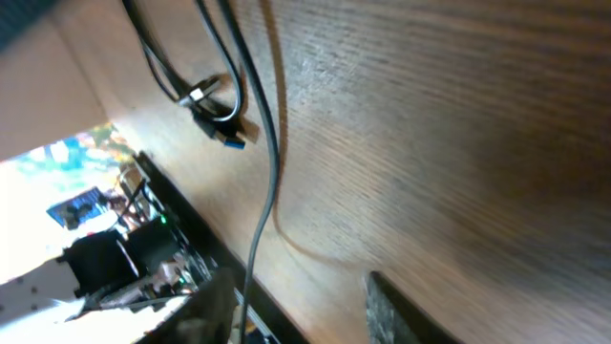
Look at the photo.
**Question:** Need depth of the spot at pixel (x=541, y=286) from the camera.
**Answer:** Maybe 70 mm.

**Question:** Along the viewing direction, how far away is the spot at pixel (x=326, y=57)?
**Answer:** Approximately 87 mm.

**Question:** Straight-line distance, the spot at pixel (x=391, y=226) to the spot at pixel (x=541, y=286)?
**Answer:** approx 42 mm

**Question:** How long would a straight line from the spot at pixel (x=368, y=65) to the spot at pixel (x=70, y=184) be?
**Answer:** Somewhere around 2525 mm.

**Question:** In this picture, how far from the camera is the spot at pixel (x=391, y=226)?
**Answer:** 103 mm or so.

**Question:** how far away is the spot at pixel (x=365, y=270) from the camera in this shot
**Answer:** The depth is 133 mm.

